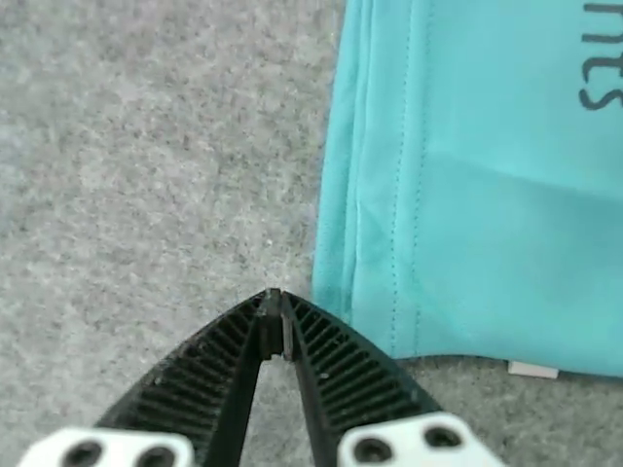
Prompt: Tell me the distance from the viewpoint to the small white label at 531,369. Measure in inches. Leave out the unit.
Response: 5.2

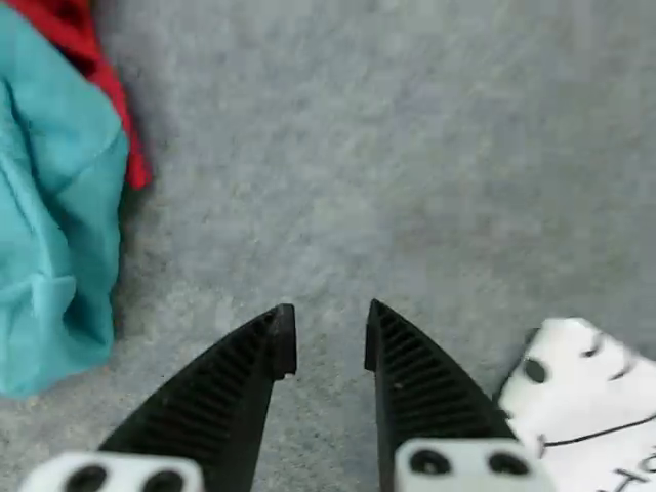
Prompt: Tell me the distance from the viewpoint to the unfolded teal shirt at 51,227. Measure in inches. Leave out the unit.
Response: 5.8

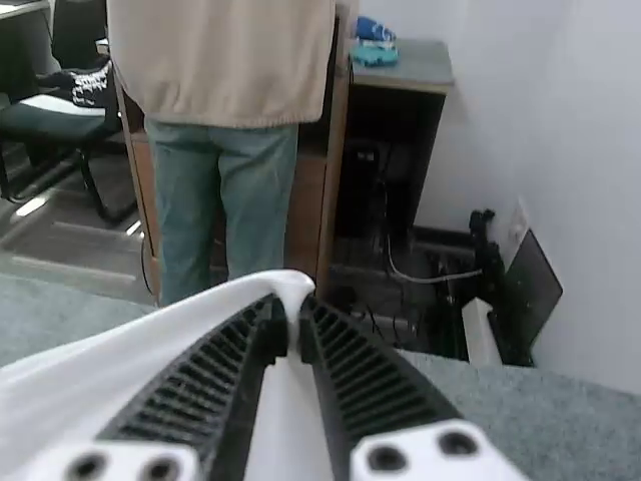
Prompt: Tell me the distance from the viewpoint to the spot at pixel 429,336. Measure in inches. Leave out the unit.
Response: 60.5

